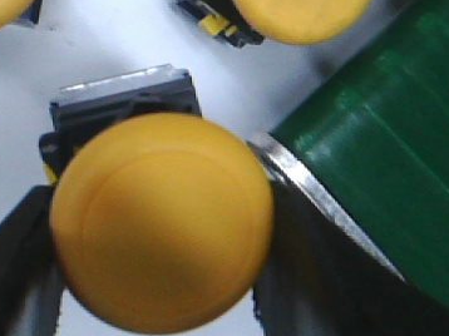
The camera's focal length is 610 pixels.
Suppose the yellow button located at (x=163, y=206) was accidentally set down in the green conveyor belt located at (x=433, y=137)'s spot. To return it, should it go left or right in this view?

left

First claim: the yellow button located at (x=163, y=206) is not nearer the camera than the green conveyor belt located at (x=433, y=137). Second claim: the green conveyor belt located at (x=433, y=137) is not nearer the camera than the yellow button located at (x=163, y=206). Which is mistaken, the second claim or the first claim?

the first claim

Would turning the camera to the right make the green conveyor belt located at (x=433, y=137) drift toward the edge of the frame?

no

